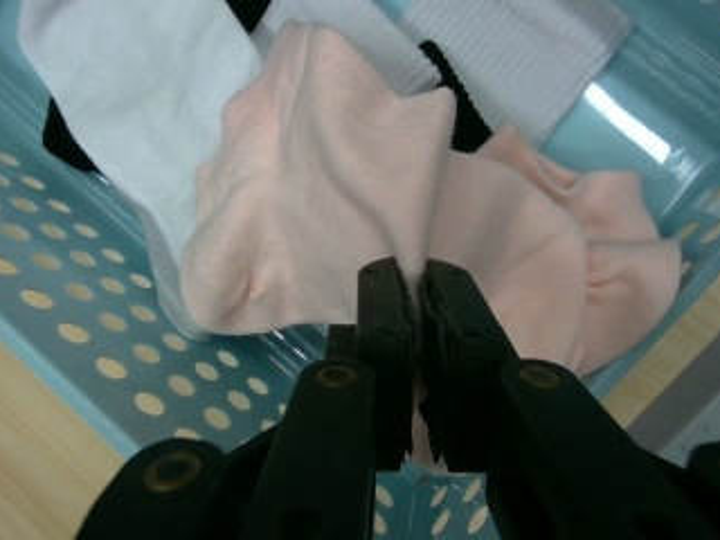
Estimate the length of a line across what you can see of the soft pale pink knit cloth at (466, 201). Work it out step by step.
Physical size ≈ 14.9 cm
Endpoints: (199, 171), (651, 222)
Size in pixels = √((651 - 199)² + (222 - 171)²) = 455 px
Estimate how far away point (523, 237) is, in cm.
12.6
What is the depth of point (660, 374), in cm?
17.8
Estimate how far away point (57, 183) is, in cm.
20.0
